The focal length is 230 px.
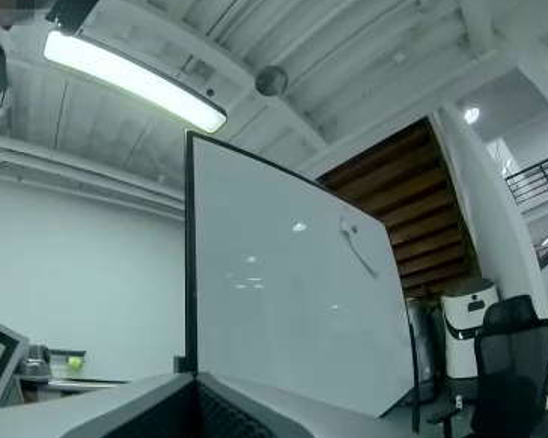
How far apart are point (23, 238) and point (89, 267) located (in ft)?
2.16

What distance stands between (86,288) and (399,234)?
342.0cm

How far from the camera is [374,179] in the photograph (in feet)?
8.41

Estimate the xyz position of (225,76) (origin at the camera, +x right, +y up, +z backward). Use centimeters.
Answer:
(-29.4, 106.7, -158.8)

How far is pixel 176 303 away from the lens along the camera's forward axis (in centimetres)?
204.7

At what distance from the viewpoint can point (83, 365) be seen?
3.581 ft

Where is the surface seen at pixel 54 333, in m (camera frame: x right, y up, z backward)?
(-1.618, -0.837, -1.037)

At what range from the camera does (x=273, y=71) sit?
1296mm

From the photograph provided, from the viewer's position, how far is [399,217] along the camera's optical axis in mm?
2688

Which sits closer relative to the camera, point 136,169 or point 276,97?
point 276,97

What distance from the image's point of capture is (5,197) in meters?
1.11

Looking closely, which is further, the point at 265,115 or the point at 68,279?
the point at 265,115

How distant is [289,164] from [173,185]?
1318mm

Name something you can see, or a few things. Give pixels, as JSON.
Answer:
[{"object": "whiteboard", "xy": [289, 288]}]

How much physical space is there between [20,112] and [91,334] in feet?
6.73

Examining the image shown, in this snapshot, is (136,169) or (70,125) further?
(136,169)

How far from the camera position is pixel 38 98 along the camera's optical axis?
1111 millimetres

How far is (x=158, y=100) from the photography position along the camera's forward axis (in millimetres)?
1259
